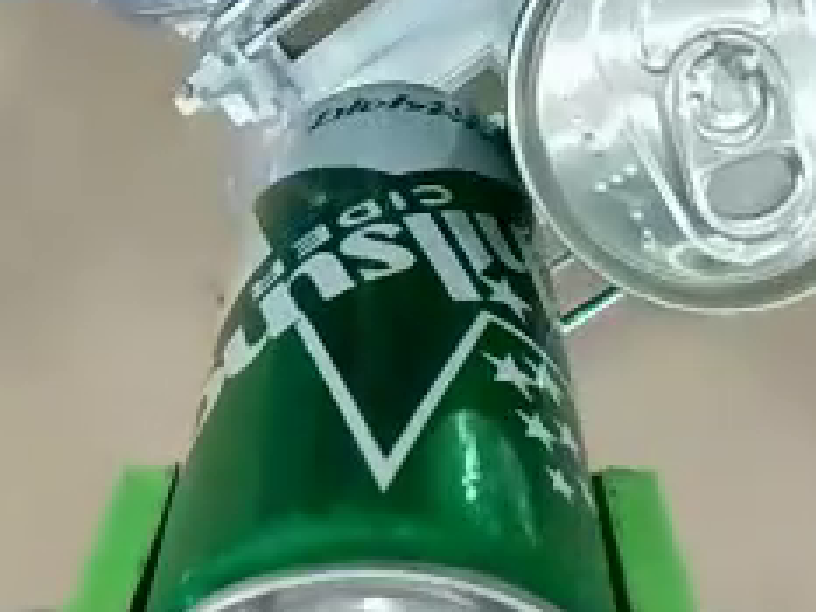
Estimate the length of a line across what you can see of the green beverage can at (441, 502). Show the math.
Real size ≈ 4.3 cm
Opposite edges: (189, 452), (604, 535)
Size in the image = √((604 − 189)² + (535 − 452)²) = 423 px
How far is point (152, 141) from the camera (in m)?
0.313
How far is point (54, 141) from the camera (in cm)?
31.8
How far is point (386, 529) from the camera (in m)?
0.105
